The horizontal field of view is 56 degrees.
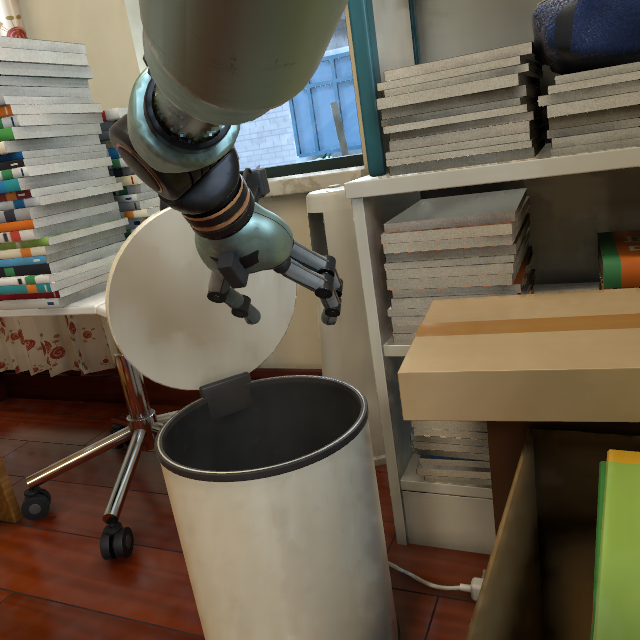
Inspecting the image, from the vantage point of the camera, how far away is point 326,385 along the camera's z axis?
786 millimetres

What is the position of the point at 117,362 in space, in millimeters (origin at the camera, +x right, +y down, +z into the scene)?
(-403, 85, 1197)

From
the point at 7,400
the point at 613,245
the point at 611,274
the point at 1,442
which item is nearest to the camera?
the point at 611,274

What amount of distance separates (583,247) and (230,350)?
0.62m

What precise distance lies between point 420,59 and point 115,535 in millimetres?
965

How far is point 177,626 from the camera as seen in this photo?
34.59 inches

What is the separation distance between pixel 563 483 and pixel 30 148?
2.870ft

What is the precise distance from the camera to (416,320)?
33.60 inches

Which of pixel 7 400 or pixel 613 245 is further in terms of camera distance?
pixel 7 400

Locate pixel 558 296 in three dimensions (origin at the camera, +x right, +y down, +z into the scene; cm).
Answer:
(28.1, -2.8, 71.0)

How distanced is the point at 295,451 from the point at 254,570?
0.24 m

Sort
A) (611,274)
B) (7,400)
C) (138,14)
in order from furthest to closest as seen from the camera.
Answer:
(7,400)
(138,14)
(611,274)

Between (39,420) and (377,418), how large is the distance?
1068mm

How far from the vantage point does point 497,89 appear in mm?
728

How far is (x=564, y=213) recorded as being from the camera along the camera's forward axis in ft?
3.30

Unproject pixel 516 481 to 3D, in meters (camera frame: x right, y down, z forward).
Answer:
(0.171, 0.140, 0.523)

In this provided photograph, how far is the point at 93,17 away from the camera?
141.0 centimetres

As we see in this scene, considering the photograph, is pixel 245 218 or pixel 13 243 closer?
pixel 245 218

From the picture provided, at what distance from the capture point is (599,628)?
343mm

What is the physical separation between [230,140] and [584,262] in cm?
80.1

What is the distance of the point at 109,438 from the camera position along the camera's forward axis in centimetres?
123.3

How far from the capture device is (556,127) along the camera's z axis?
0.71 m

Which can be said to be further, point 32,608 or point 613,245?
point 32,608
